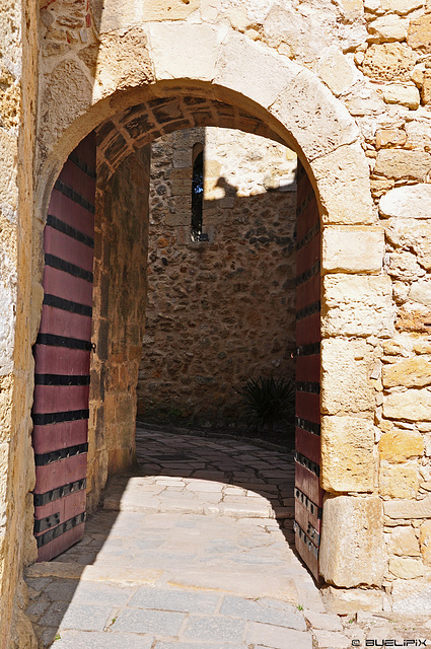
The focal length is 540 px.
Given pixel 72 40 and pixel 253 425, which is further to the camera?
pixel 253 425

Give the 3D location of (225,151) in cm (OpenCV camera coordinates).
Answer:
(15, -257, 799)

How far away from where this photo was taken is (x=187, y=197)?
8258 mm

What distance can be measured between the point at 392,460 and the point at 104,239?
265 cm

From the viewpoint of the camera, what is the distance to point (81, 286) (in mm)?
3307

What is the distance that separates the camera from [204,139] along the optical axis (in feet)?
26.6

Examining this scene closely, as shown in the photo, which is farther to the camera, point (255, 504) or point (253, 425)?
point (253, 425)

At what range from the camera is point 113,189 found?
436 centimetres

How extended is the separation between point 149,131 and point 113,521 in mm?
2778

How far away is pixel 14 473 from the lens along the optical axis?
195 cm

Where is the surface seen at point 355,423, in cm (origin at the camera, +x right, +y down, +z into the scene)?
(69, 49, 265)

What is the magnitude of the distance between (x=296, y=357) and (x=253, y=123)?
1689 mm

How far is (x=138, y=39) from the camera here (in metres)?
2.83

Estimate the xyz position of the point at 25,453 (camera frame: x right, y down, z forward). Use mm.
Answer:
(-942, 642, 2674)

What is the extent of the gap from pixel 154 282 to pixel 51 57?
18.0 feet

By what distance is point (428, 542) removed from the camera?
261 centimetres

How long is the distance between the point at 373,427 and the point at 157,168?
6666 mm

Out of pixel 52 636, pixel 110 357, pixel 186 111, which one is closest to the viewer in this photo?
pixel 52 636

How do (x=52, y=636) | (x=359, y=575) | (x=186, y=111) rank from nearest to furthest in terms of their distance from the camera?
1. (x=52, y=636)
2. (x=359, y=575)
3. (x=186, y=111)

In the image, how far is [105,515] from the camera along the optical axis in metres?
3.93

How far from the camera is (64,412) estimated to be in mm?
3105

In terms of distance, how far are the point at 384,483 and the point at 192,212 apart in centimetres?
642

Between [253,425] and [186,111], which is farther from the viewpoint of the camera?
[253,425]
